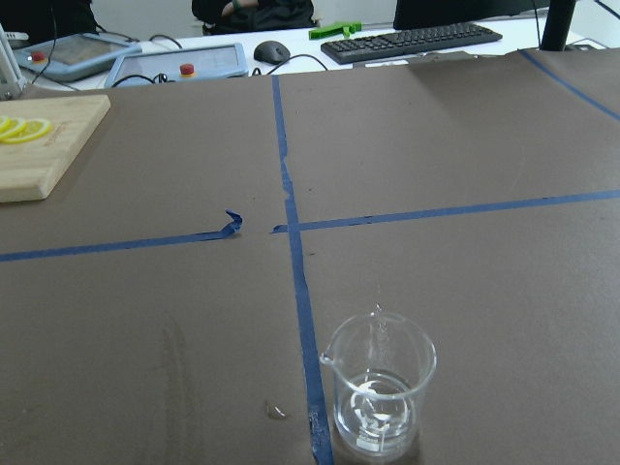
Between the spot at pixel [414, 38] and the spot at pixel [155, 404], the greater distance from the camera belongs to the spot at pixel [414, 38].
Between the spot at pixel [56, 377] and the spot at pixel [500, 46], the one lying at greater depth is the spot at pixel [500, 46].
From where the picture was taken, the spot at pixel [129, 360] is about 28.5 centimetres away.
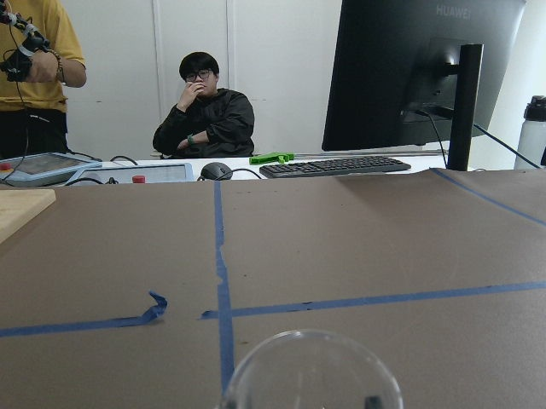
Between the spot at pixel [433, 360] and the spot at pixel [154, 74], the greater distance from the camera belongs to the spot at pixel [154, 74].
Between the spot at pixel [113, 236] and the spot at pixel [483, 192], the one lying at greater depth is the spot at pixel [483, 192].
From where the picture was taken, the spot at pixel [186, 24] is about 231.6 centimetres away.
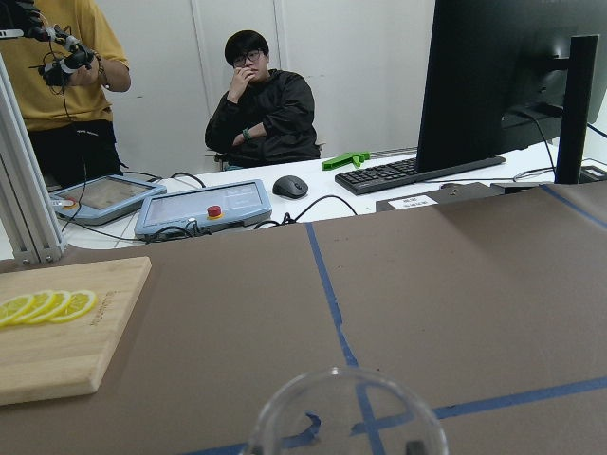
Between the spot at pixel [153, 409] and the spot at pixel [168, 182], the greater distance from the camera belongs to the spot at pixel [168, 182].
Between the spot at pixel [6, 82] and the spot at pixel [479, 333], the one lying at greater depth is the spot at pixel [6, 82].
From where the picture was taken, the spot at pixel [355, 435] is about 31.5 centimetres away.
